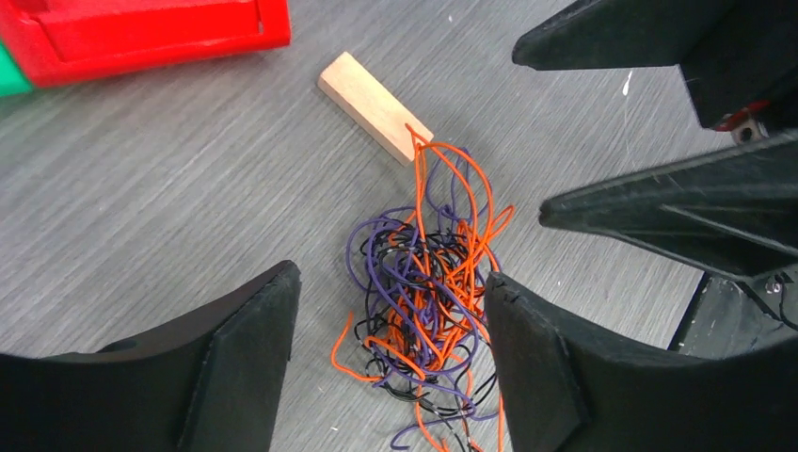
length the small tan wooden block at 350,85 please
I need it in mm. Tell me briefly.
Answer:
Around 68 millimeters long.
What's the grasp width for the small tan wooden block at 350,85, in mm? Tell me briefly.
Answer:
About 26 millimeters, judging by the image.
